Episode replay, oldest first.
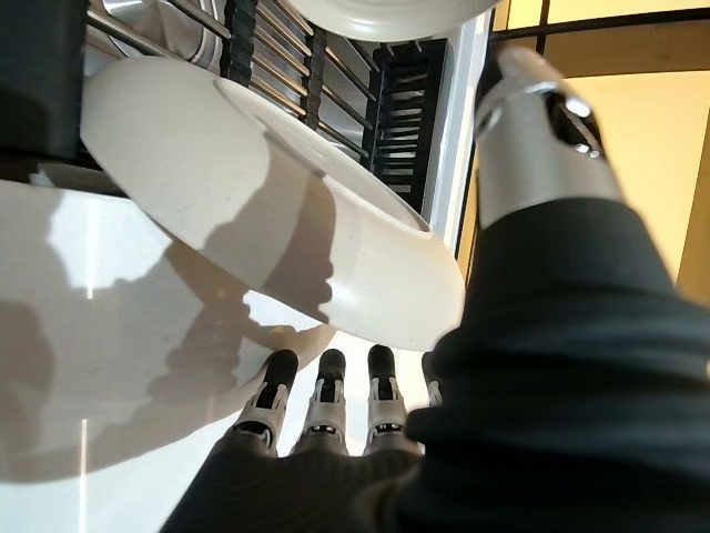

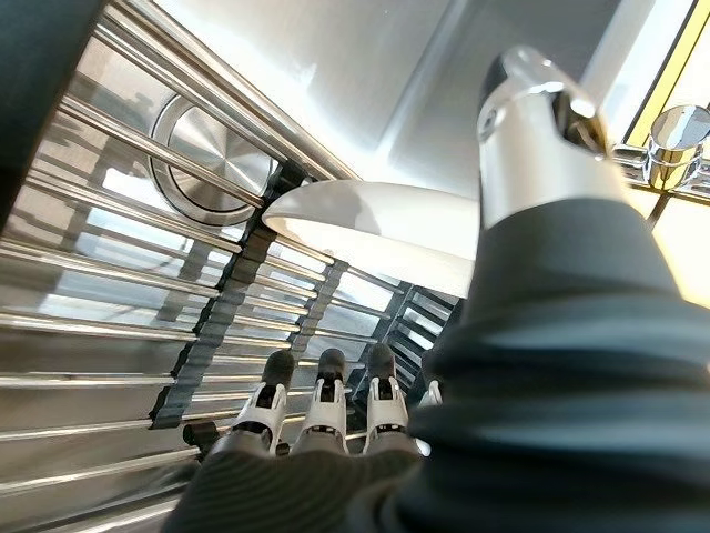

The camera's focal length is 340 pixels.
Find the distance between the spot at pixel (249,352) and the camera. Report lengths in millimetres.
249 mm
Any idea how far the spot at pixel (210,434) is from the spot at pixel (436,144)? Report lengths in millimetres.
385 mm
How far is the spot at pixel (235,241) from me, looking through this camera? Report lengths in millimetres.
197 mm
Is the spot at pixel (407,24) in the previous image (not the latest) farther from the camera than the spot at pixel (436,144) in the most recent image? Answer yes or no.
no
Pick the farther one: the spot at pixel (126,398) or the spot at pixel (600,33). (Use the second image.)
the spot at pixel (600,33)
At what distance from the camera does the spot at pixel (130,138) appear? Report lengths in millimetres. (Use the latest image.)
144 mm
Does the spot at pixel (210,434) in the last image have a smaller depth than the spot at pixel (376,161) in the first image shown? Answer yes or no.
yes
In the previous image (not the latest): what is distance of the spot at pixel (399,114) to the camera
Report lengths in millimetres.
326 mm
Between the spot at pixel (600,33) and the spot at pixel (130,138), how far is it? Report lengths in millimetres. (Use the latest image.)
406 mm
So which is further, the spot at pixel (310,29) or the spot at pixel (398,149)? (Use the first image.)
the spot at pixel (398,149)
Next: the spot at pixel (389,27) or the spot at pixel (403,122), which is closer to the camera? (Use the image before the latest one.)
the spot at pixel (389,27)
